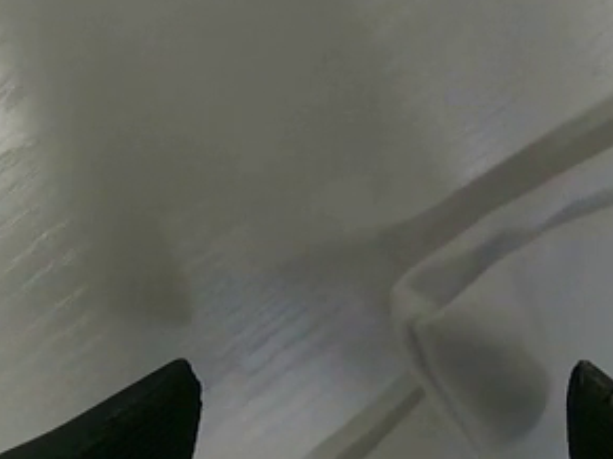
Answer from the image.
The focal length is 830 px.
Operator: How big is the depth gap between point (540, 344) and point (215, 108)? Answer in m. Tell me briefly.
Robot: Something like 0.025 m.
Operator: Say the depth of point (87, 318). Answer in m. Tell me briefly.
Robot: It's 0.159 m away.
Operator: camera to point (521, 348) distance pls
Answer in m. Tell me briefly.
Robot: About 0.168 m.
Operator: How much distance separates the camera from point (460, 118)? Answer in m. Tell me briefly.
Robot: 0.151 m from the camera.
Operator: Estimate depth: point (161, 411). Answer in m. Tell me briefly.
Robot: It's roughly 0.128 m from the lens.
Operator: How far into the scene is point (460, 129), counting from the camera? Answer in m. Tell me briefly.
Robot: The camera is 0.152 m from point (460, 129).
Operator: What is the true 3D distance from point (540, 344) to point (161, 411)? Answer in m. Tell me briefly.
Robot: I get 0.083 m.
